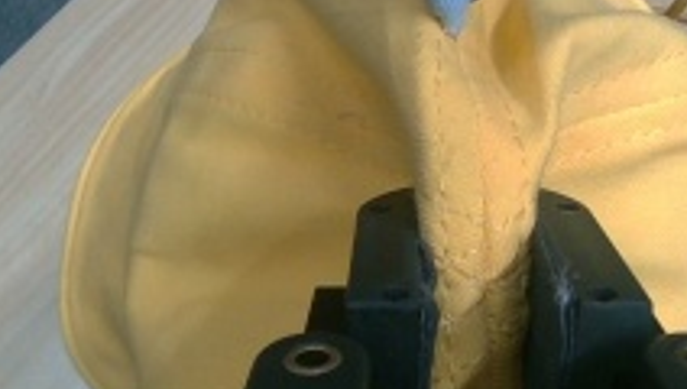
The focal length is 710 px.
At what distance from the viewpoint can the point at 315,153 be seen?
0.466 feet

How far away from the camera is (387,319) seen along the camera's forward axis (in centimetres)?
7.9

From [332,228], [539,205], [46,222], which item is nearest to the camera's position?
[539,205]

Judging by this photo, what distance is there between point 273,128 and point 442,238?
0.064 meters

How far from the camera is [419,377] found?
0.081 m

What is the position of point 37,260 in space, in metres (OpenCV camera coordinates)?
(-0.179, 0.040, 0.427)

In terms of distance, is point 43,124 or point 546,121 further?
point 43,124

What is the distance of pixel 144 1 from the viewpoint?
476 millimetres

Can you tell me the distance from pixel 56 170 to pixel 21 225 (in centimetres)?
3.9

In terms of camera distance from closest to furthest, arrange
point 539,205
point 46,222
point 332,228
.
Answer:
1. point 539,205
2. point 332,228
3. point 46,222

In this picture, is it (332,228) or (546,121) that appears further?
(332,228)

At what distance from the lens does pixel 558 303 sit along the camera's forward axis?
7.8cm

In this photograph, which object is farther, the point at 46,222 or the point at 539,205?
the point at 46,222

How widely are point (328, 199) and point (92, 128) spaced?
347 mm

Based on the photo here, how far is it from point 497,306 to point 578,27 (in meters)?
0.059

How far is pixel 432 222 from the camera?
9.0 cm

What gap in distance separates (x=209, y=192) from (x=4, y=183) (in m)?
0.346

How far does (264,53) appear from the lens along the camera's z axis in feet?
0.484

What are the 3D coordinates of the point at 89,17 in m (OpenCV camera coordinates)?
(-0.163, -0.114, 0.475)

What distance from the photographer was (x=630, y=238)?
116mm

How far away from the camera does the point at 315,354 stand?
0.249 ft

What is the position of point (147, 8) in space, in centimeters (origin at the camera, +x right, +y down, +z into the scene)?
(-12.6, -12.0, 47.4)

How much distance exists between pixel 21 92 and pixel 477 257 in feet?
1.436
